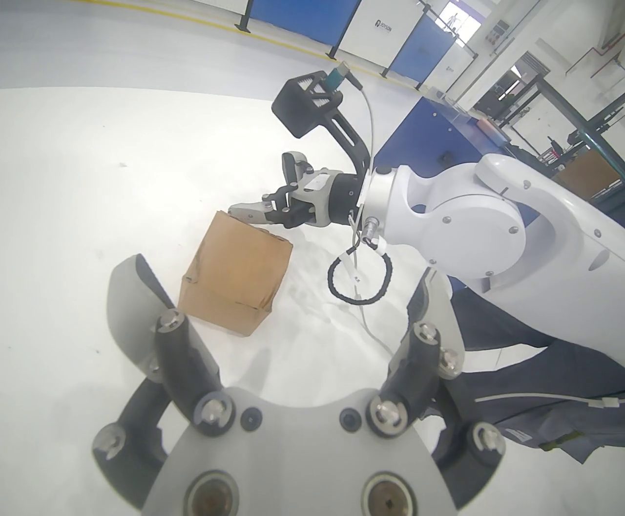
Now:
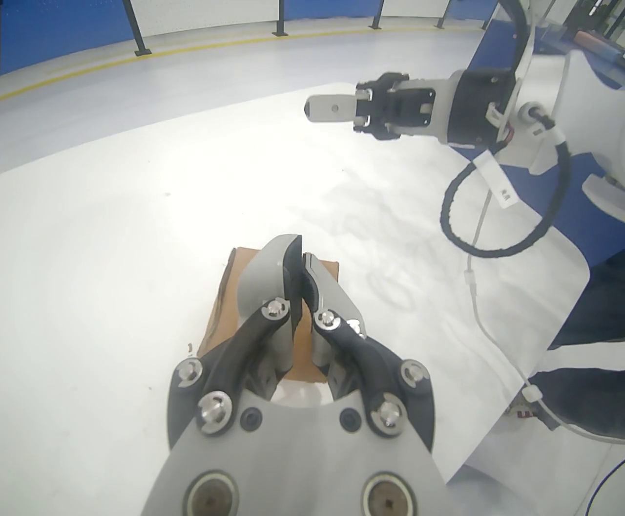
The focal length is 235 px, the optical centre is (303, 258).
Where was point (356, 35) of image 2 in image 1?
[313, 58]
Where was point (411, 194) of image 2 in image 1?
hidden
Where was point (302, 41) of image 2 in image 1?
[263, 44]
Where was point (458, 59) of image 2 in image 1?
[392, 112]
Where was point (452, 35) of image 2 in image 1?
[392, 87]
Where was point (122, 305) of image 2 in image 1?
[68, 269]
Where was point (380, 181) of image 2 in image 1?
hidden
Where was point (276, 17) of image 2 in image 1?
[242, 11]
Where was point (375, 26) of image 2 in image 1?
[331, 55]
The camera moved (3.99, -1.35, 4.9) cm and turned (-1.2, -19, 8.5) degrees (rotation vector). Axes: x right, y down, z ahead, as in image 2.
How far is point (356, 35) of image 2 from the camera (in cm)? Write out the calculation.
Same point in image 1: (313, 58)
Lens distortion: too large to triangulate
Depth by eye ~ 274.3 cm
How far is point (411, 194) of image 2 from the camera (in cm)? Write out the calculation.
Same point in image 1: hidden, so can't triangulate
Depth by eye ~ 35.1 cm
